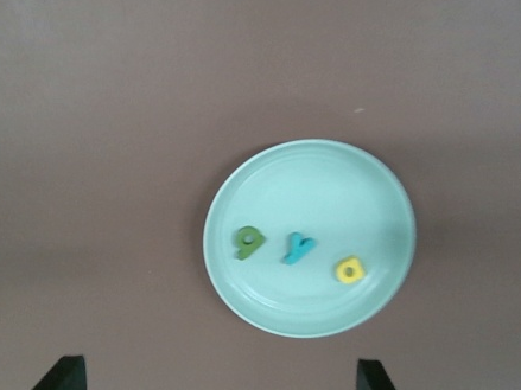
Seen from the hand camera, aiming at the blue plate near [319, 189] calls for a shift up.
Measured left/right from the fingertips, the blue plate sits 0.074 m right.
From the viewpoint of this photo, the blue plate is 0.437 m away.
